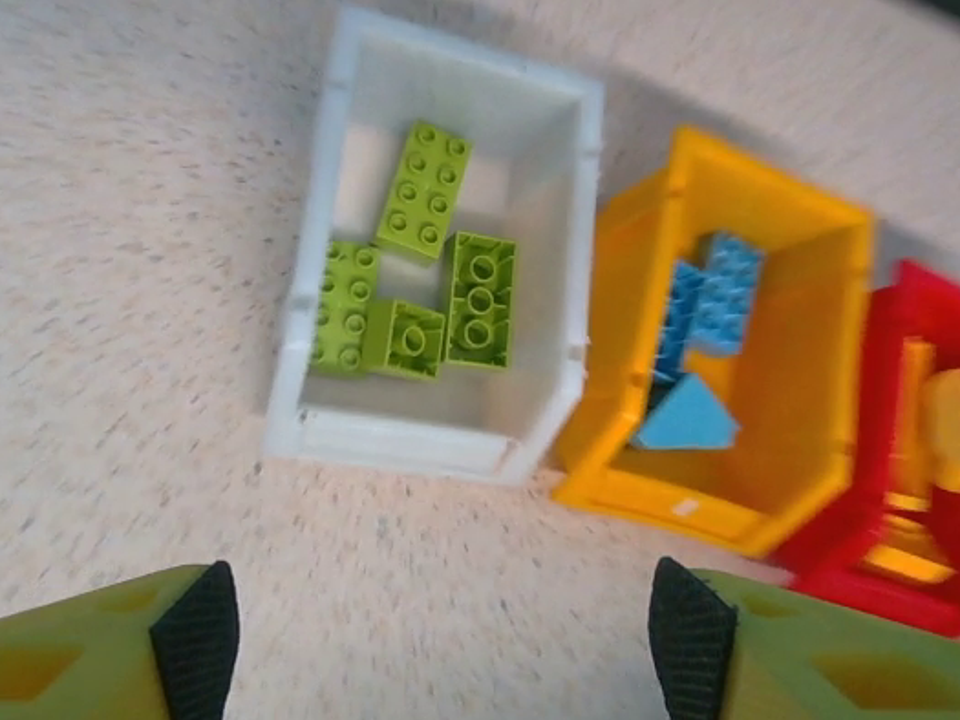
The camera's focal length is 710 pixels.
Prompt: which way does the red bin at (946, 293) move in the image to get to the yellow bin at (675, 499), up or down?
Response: down

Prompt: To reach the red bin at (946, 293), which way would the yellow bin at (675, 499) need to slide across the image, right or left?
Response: right

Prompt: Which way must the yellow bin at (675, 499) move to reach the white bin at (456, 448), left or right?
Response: left

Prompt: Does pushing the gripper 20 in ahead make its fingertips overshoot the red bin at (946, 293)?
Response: yes

